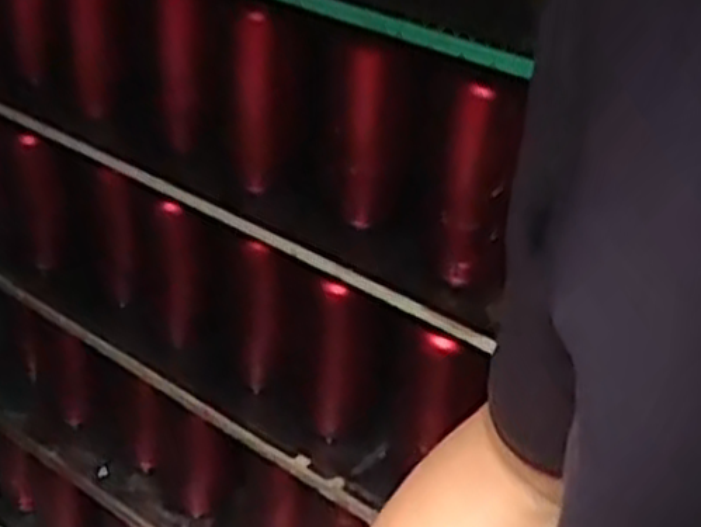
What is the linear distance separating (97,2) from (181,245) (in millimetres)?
255

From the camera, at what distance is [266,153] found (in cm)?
83.1

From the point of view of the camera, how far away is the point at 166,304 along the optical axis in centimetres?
106.5

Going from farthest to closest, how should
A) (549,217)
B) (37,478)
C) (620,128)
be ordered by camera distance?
(37,478) > (549,217) > (620,128)

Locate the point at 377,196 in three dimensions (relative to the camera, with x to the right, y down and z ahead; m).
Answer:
(0.021, -0.052, 0.812)

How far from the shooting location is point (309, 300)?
96.6 centimetres

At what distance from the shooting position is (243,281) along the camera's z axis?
1123 mm

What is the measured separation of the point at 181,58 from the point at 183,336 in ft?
1.100

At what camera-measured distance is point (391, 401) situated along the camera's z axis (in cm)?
89.5

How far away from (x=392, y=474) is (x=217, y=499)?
28.6 centimetres

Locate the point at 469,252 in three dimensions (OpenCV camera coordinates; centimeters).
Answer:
(8.4, -0.8, 74.4)

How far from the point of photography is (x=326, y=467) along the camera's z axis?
89.7 cm

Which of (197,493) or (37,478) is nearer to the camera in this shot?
(197,493)

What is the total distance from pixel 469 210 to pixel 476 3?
0.466 feet

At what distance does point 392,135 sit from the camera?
80.5 cm

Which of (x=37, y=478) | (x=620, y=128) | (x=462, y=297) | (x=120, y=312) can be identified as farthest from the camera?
(x=37, y=478)

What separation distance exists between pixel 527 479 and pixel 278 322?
56.4 cm

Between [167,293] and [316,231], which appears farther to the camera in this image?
[167,293]

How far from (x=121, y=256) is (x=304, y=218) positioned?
0.285 metres

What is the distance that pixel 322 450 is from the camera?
90.6 cm

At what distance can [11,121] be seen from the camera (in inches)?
43.55

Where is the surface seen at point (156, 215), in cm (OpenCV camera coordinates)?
(-17.9, -4.4, 97.3)

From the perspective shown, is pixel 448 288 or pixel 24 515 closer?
pixel 448 288
